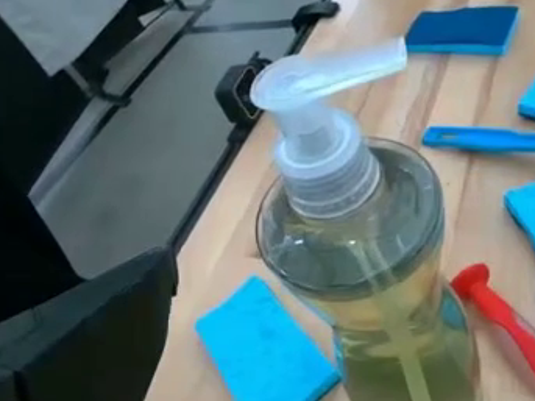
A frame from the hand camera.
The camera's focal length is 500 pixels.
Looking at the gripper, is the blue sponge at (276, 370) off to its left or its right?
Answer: left
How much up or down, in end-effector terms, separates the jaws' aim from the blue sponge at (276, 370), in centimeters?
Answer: 17.9 centimeters down
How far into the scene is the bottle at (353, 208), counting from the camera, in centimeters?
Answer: 14.8 centimeters
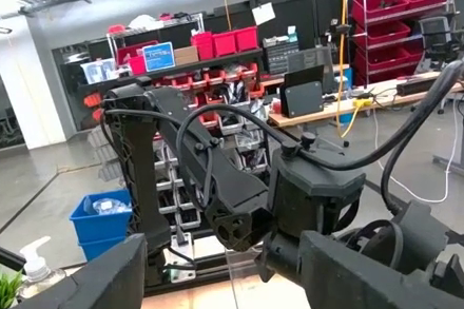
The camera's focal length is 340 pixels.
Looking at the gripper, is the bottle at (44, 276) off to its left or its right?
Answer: left
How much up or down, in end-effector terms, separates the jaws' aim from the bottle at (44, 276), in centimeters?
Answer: 20.6 centimeters down
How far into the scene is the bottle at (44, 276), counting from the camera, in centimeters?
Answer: 43.6 centimeters
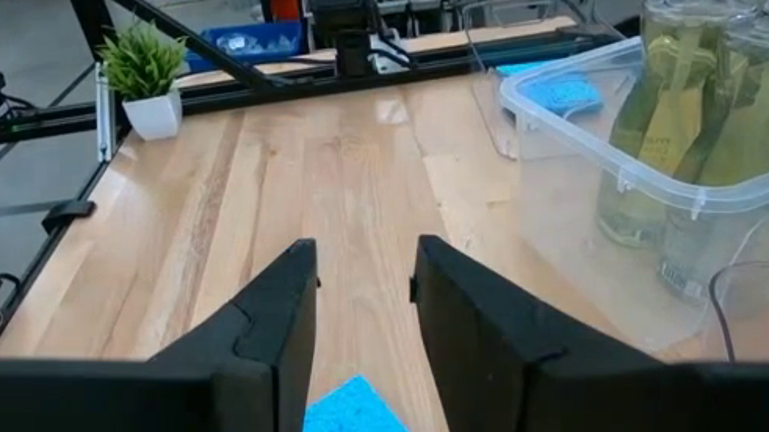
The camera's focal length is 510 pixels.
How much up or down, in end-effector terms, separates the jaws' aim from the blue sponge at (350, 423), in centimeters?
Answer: 21.1 centimeters down
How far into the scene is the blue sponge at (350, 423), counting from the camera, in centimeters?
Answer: 32.3 centimeters
